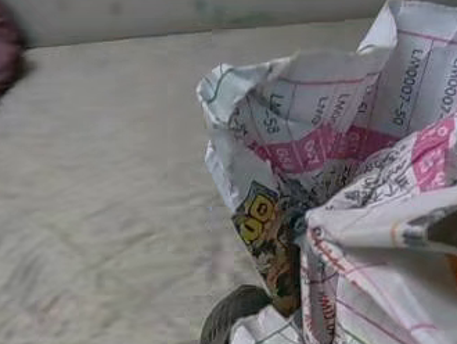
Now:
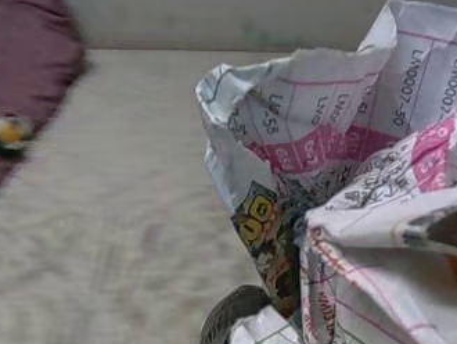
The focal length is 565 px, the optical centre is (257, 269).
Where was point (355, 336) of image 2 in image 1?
moved
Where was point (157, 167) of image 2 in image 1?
[63, 183]
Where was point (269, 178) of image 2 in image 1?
moved
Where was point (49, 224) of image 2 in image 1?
out of view
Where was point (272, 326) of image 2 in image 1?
moved
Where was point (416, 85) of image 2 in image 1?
moved
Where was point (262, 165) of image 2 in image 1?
moved
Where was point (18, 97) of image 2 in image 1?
out of view
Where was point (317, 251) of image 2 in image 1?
moved
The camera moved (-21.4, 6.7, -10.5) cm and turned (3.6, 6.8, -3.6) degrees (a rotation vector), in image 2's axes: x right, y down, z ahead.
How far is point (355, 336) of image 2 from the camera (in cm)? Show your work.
In image 1: it moved, so can't triangulate
Depth by eye ≈ 7.1 cm
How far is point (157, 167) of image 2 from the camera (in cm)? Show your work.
In image 1: (63, 183)
Lens distortion: small
Corrected for the turn = (63, 183) rotated by (-3.6, -6.8, 3.6) degrees = (-8, 201)
Parallax in x = -8 − 157 = -165 px
Pixels from centre = -8 − 257 = -265 px
Depth = (focal length × move right − pixels from centre × move ahead) ÷ parallax = (565 × (-21.4) − (-265) × (-10.5)) ÷ (-165) = (-12091 − 2782.5) ÷ (-165) = -14873.5 ÷ (-165) = 90.1 cm
